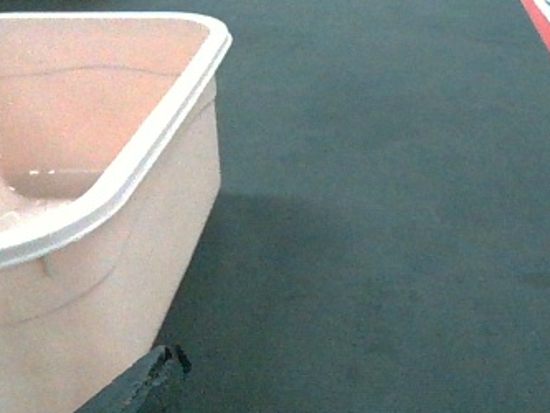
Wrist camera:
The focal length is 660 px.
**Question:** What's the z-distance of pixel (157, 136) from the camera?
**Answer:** 0.354 m

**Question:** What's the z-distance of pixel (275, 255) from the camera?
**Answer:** 0.512 m

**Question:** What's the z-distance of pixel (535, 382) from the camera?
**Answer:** 0.375 m

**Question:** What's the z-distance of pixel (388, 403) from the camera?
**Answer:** 0.375 m

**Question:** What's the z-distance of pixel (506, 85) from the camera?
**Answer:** 0.801 m

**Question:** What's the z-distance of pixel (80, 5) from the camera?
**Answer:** 1.218 m

